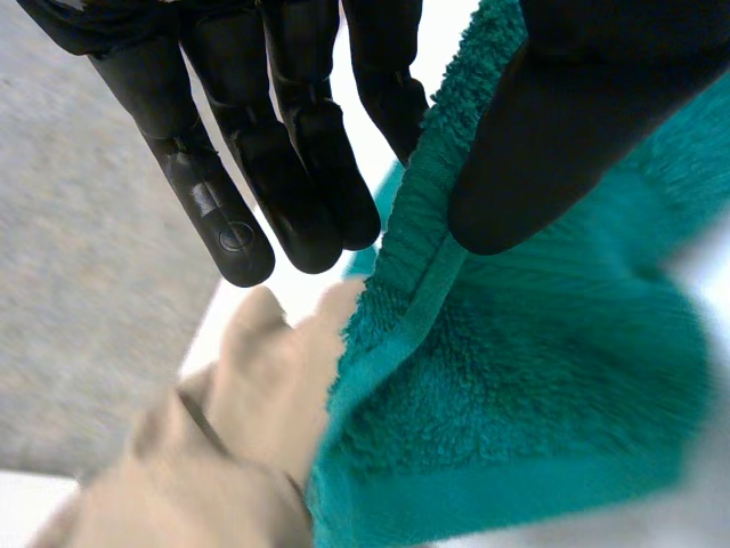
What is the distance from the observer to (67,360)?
0.576 m

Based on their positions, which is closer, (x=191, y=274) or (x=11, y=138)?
(x=11, y=138)

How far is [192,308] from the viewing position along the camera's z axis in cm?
64.9

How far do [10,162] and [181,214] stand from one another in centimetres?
19.4

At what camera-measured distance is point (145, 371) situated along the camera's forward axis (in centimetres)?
62.9

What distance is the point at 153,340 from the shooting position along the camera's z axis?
62.8 centimetres

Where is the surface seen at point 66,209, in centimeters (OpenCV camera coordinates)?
(-37.1, -8.5, 55.1)

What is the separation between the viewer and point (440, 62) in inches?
16.51

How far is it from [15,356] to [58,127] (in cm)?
28.6

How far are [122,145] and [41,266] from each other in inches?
7.10

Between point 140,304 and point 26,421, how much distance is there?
196 millimetres

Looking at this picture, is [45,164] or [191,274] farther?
[191,274]

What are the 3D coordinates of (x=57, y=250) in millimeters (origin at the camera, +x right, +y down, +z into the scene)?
(-384, -34, 552)

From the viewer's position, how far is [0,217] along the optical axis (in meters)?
0.519

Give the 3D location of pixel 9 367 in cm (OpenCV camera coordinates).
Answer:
(-43.8, 11.0, 54.5)

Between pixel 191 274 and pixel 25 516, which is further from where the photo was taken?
pixel 191 274

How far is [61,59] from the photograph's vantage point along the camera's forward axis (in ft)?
1.726

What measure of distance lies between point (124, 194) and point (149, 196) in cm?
3.0

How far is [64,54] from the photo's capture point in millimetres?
527

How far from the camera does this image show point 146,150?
23.14 inches

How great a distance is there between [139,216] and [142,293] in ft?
0.347
